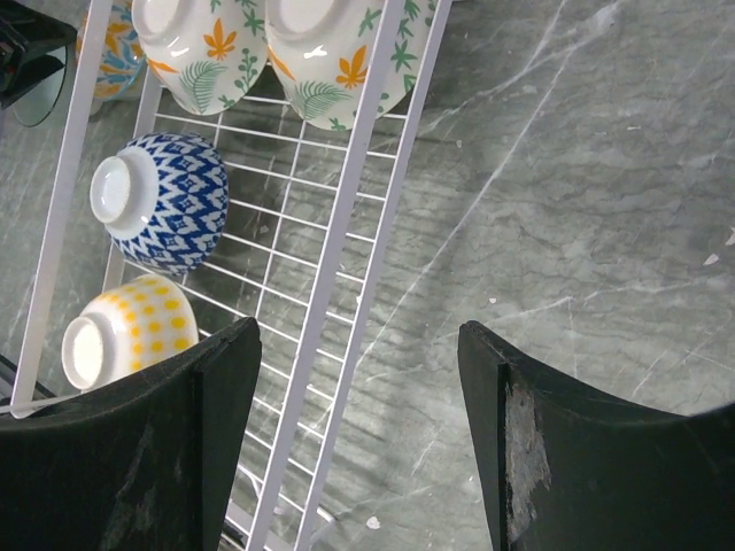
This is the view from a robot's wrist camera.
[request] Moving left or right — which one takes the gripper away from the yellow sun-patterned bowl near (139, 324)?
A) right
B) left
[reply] A
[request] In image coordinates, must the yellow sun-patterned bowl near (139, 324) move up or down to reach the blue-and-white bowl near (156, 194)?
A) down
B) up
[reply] B
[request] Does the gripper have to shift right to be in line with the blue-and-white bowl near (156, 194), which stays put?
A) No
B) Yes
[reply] A
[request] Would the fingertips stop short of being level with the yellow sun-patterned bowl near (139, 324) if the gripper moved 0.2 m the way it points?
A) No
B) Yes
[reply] A
